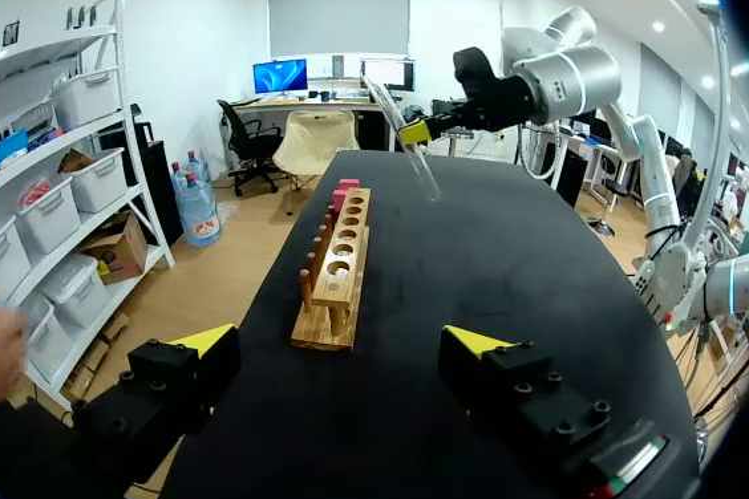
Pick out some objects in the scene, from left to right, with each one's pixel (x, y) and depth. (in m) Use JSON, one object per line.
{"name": "cardboard box", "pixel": [118, 323], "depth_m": 1.064}
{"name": "cardboard box", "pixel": [120, 246], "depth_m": 1.092}
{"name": "blue water bottle", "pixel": [195, 202], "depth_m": 1.603}
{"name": "black office chair", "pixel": [255, 151], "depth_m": 2.136}
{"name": "computer monitor", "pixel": [288, 74], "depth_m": 2.596}
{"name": "beige chair", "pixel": [312, 140], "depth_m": 2.029}
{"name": "wooden test tube rack", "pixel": [332, 276], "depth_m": 0.270}
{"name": "computer monitor", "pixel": [395, 74], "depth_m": 2.572}

